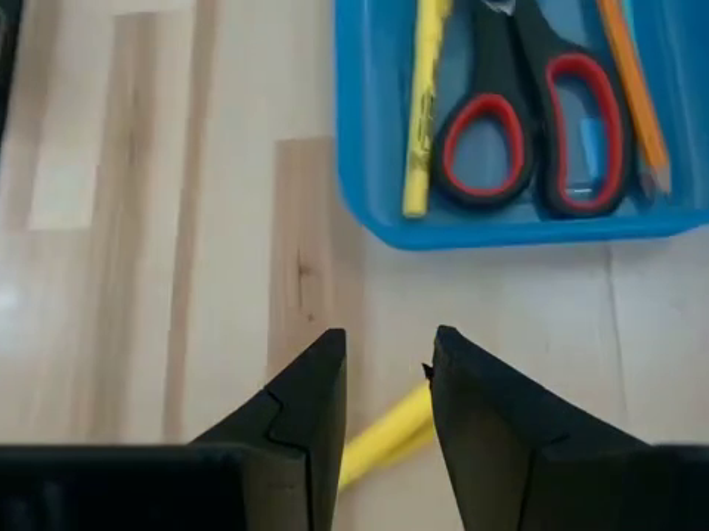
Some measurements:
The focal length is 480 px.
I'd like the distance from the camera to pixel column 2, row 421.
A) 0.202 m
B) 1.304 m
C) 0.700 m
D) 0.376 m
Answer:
A
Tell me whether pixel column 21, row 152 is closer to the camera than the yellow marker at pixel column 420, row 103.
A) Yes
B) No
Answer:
B
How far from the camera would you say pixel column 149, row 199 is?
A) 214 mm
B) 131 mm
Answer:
A
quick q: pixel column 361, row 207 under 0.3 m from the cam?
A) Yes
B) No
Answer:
A
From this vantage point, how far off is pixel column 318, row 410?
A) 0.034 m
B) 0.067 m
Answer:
B
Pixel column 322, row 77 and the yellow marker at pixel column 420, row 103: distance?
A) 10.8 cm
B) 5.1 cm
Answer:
B
